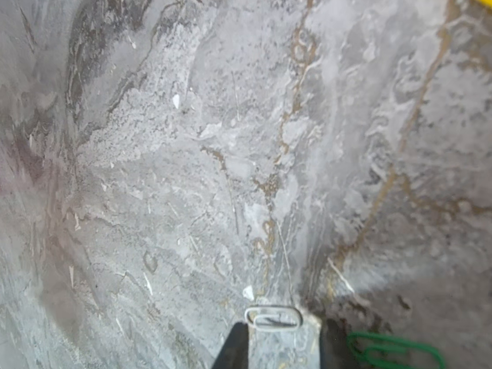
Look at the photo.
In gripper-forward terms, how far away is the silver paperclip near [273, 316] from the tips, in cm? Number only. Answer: 1.6
